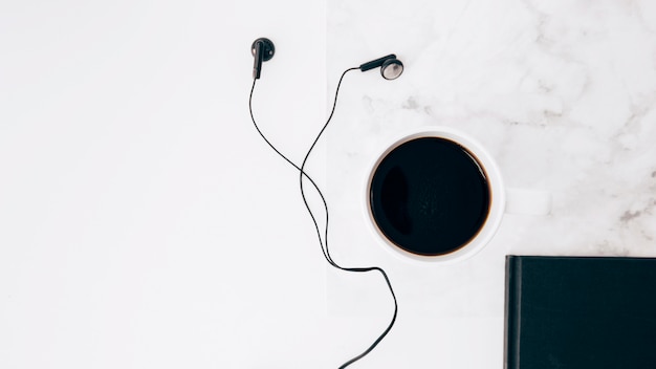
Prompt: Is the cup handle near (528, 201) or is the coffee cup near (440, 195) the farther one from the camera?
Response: the coffee cup

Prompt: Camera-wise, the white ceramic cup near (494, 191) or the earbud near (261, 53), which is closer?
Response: the white ceramic cup

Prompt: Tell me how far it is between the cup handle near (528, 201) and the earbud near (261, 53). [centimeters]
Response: ~20.8 centimetres

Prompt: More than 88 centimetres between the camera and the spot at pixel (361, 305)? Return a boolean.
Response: false

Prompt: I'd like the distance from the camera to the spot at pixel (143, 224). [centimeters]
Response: ~39.2 centimetres

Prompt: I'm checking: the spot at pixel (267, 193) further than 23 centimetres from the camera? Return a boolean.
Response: true

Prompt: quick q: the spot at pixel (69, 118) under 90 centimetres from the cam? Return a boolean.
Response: true

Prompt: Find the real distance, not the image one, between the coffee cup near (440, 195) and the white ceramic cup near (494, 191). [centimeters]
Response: ~5.3 centimetres

